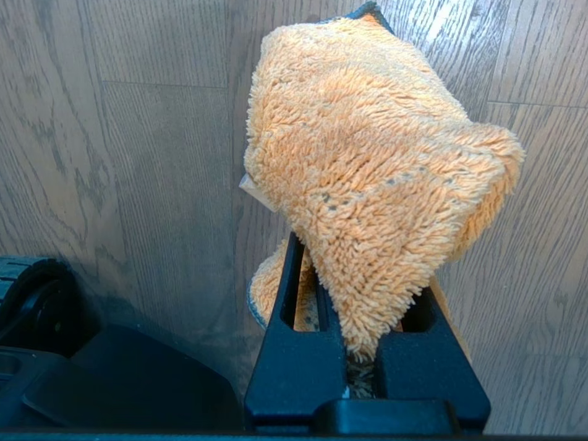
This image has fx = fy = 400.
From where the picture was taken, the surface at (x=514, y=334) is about 0.473 m away.
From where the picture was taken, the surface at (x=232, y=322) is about 0.501 m away.
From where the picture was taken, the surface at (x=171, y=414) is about 0.416 m away.
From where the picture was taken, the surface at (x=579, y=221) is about 0.415 m away.
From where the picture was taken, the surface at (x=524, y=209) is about 0.412 m away.
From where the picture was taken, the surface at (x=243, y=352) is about 0.519 m away.
